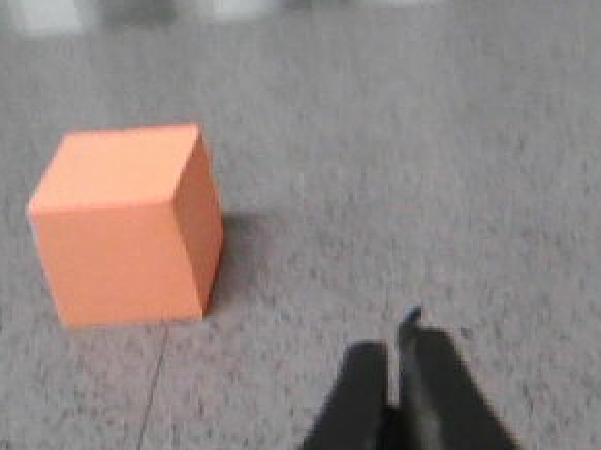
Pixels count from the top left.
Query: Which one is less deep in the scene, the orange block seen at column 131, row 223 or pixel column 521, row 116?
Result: The orange block seen at column 131, row 223
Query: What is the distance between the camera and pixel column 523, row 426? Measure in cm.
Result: 36.7 centimeters
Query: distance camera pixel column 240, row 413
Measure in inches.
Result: 15.5 inches
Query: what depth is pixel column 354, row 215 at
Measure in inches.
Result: 19.3 inches
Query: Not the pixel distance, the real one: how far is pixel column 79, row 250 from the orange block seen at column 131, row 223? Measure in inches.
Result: 1.0 inches
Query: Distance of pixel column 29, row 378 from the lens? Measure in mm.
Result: 427 millimeters
